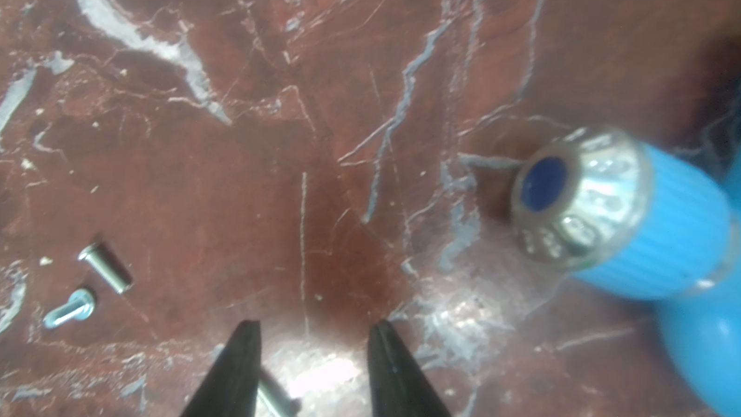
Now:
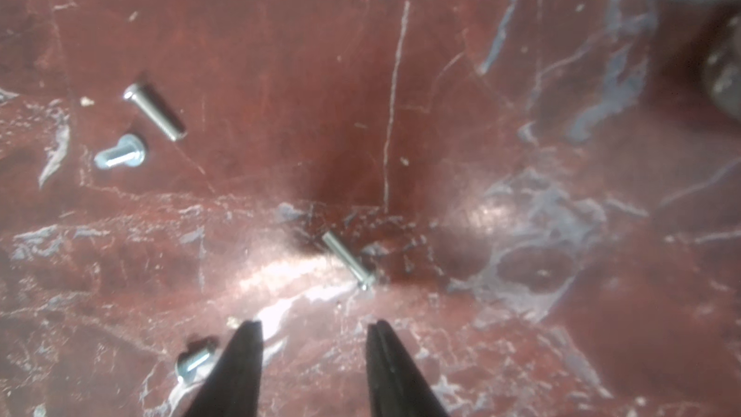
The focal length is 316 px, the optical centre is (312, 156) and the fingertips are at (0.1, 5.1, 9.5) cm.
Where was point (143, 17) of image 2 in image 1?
[102, 190]
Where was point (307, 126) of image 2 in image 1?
[237, 271]
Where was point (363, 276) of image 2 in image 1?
out of view
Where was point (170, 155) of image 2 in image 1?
[117, 306]
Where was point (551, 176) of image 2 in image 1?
[434, 301]
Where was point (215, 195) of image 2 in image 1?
[157, 342]
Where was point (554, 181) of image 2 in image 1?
[437, 305]
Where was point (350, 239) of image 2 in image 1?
[280, 376]
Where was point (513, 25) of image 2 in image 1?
[381, 186]
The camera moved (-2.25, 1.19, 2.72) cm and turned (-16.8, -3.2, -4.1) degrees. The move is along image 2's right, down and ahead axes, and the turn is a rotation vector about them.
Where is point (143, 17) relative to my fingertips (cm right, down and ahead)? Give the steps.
Match in image 1: (102, 190)
Lens distortion: small, but non-square pixels can throw off triangulation
Depth by eye ≈ 10.7 cm
Right of the camera ≈ -5.8 cm
Down from the camera ≈ -4.4 cm
Offset = (right, down, depth) − fingertips = (-5.8, -4.4, 10.7) − (0.1, 5.1, 9.5) = (-5.9, -9.5, 1.2) cm
Would closing now pinch that exact spot? no
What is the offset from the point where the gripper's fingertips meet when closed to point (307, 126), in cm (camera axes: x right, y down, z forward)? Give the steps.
Match in image 1: (237, 271)
Lens distortion: small
With the camera's turn undone = (237, 271) rotated by (16.8, 3.2, 4.1) degrees = (255, 168)
Disparity in x = 255 − 307 = -52 px
Pixels from centre = 255 − 312 = -57 px
Depth = (focal length × move right − pixels from centre × move ahead) ÷ disparity = (316 × (-2.25) − (-57) × 2.72) ÷ (-52) = (-711 − (-155.04)) ÷ (-52) = -555.96 ÷ (-52) = 10.7 cm
Right of the camera = (x − centre x) × depth ÷ focal length = (307 − 312) × 10.7 ÷ 316 = -0.2 cm
Down from the camera = (y − centre y) × depth ÷ focal length = (126 − 156) × 10.7 ÷ 316 = -1.0 cm
Offset = (right, down, depth) − fingertips = (-0.2, -1.0, 10.7) − (0.1, 5.1, 9.5) = (-0.3, -6.1, 1.2) cm
Would closing now pinch that exact spot? no
